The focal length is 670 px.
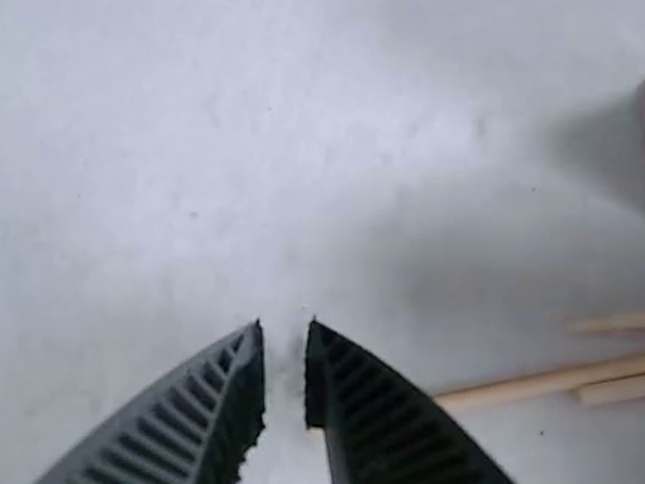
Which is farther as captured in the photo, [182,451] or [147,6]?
[147,6]

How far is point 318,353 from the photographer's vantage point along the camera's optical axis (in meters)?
0.126

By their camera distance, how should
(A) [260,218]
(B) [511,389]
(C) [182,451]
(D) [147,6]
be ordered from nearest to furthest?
1. (C) [182,451]
2. (B) [511,389]
3. (A) [260,218]
4. (D) [147,6]

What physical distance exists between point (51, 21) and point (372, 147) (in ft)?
0.471

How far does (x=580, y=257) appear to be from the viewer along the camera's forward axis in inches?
8.02

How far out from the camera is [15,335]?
8.29 inches

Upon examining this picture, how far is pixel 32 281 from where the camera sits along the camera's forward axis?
0.714 feet

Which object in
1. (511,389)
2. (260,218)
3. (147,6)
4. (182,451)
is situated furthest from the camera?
(147,6)

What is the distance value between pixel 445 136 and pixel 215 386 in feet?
0.460

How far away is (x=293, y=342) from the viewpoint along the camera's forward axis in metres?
0.201

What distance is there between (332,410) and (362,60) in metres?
0.162

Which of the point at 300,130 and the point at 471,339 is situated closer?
the point at 471,339

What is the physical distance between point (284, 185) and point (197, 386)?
12.1cm

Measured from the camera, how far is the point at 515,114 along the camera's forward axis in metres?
0.227

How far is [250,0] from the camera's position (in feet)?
0.855

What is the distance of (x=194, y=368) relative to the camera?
4.54 inches

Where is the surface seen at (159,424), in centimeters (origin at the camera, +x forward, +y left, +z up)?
(9.9, 2.4, -2.7)

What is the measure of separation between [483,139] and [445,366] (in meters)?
0.078

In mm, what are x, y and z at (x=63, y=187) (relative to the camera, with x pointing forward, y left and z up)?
(232, 90, 19)

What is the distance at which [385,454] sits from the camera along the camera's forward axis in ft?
0.321

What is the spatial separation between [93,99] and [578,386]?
0.190 m

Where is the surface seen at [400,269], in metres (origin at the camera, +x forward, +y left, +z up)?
(0.207, -0.024, -0.008)
